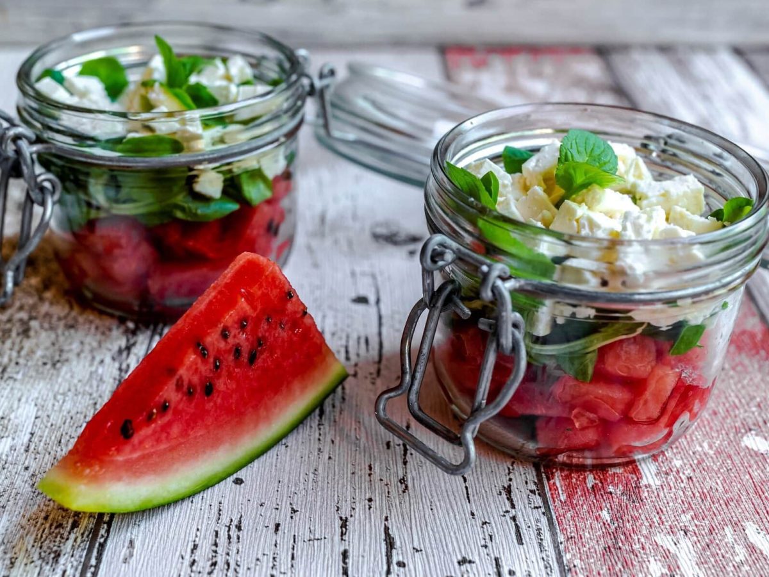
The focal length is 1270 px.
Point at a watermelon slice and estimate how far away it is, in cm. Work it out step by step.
Location: (202, 396)
Edges: (68, 507), (306, 308)
Apparent size = √((306 - 68)² + (507 - 308)²) = 310 px
Physical size ≈ 9.8 cm
Distance = focal length × physical size / apparent size = 1270 × 9.8 / 310 = 40.1 cm
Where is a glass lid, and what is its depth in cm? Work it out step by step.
Location: (389, 118)
Edges: (320, 115), (496, 107)
Apparent size = √((496 - 320)² + (115 - 107)²) = 176 px
Physical size ≈ 7.8 cm
Distance = focal length × physical size / apparent size = 1270 × 7.8 / 176 = 56.3 cm
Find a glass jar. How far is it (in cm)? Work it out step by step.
Location: (160, 196)
Edges: (81, 295), (259, 34)
Apparent size = √((259 - 81)² + (295 - 34)²) = 316 px
Physical size ≈ 11.5 cm
Distance = focal length × physical size / apparent size = 1270 × 11.5 / 316 = 46.2 cm
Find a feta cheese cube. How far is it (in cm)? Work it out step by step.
Location: (673, 195)
Edges: (635, 193), (704, 195)
Apparent size = √((704 - 635)² + (195 - 193)²) = 69 px
Physical size ≈ 2.2 cm
Distance = focal length × physical size / apparent size = 1270 × 2.2 / 69 = 40.5 cm
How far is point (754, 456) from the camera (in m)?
0.422
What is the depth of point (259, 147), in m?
0.461
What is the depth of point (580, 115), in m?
0.451
